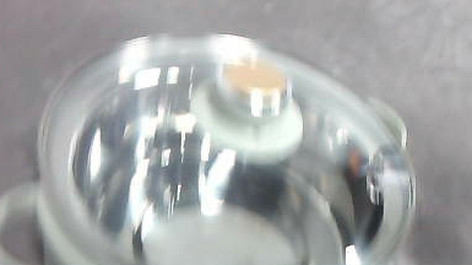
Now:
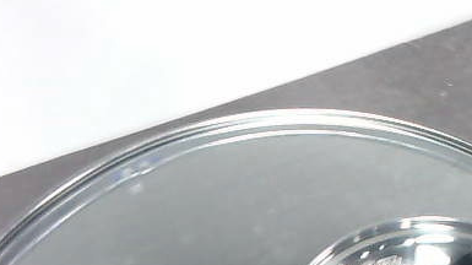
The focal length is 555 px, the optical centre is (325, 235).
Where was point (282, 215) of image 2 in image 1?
out of view
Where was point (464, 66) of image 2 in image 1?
out of view
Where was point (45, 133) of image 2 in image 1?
out of view
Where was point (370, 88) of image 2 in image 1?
out of view
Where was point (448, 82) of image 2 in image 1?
out of view
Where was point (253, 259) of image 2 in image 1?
out of view
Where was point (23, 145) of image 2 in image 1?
out of view
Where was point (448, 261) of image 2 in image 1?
out of view
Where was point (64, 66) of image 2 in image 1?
out of view
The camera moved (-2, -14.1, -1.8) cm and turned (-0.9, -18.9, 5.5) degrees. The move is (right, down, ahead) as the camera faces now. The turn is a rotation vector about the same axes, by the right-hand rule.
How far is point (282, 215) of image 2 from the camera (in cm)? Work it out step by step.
Match in image 1: out of view, so can't triangulate
Estimated depth ≈ 21.4 cm
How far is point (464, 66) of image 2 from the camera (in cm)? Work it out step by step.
Match in image 1: out of view, so can't triangulate
Estimated depth ≈ 84.1 cm
